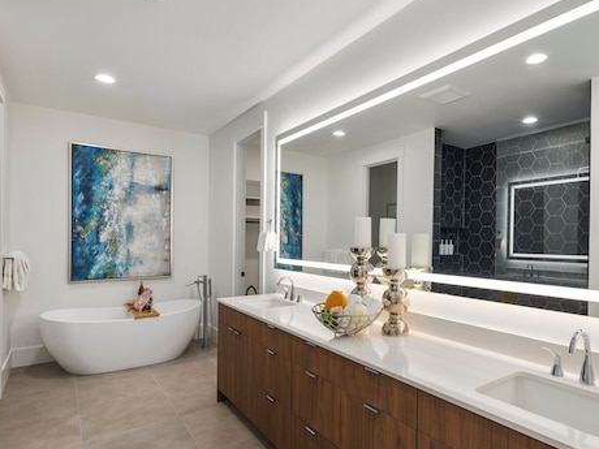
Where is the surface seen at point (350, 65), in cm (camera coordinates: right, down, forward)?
(34, -104, 255)

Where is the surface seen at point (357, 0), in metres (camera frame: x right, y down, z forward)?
(0.31, -1.19, 2.06)

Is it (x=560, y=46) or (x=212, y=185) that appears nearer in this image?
(x=560, y=46)

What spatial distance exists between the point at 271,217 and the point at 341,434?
2084mm

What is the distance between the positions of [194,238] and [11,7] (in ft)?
10.0

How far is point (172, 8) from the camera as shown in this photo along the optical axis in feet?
7.56

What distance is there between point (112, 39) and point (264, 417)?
2.60m

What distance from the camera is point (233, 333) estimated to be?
9.79ft

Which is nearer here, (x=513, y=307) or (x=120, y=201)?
(x=513, y=307)

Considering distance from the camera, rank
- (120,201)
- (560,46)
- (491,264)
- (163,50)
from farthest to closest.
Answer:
(120,201) → (163,50) → (491,264) → (560,46)

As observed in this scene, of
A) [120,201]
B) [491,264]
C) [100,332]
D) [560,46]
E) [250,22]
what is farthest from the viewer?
[120,201]

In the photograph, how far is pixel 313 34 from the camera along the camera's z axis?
2450 millimetres

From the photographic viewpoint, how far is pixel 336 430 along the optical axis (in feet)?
5.97

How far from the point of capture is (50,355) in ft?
14.3

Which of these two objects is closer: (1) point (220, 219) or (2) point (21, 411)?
(2) point (21, 411)

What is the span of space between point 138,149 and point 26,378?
8.18ft

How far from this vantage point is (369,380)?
163cm

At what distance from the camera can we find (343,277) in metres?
2.81

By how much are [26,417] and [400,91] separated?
3432 millimetres

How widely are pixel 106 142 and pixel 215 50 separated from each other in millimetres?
2382

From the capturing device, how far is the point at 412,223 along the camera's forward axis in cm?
217

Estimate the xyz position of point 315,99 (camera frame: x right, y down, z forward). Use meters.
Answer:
(0.13, -0.94, 2.97)

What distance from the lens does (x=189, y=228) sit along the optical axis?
199 inches
